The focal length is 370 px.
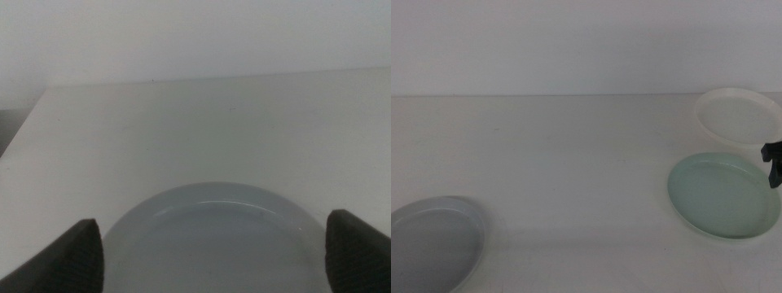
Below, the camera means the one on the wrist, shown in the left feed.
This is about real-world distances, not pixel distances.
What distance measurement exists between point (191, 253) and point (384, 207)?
0.595 feet

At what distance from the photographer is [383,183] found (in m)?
0.361

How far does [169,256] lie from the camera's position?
0.980 feet

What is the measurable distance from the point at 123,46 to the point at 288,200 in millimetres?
384

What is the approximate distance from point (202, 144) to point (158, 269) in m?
0.192

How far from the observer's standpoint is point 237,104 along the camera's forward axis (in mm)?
538

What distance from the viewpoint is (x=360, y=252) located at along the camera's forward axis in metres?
0.094

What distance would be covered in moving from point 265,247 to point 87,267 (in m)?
0.220

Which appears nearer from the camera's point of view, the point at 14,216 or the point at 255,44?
the point at 14,216

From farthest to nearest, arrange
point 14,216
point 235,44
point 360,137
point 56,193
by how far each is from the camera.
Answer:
point 235,44 → point 360,137 → point 56,193 → point 14,216

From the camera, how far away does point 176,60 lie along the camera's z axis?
23.71 inches

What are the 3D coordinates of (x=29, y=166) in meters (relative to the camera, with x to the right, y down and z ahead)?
(-0.189, 0.023, 0.428)

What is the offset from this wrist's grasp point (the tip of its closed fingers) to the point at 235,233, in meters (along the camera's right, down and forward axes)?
(0.027, 0.046, 0.198)

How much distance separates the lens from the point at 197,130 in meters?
0.479

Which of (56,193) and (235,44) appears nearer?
(56,193)

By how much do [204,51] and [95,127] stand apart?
0.217m

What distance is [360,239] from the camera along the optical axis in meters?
0.093

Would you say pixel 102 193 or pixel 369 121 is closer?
pixel 102 193

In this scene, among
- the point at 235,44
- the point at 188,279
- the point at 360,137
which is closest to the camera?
the point at 188,279

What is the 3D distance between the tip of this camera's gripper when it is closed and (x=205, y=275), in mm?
176

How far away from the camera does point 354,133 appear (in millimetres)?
449

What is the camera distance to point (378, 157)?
40.2 cm

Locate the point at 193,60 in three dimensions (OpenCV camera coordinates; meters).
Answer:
(-0.003, -0.140, 0.603)

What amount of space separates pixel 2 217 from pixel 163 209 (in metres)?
0.152

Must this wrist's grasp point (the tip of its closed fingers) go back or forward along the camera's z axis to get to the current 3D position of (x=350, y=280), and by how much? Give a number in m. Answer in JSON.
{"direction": "back", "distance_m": 0.018}

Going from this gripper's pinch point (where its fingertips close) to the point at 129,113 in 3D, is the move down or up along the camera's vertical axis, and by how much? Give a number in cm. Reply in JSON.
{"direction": "up", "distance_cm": 7.7}

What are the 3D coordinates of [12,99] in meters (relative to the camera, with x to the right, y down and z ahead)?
(-0.305, -0.080, 0.632)
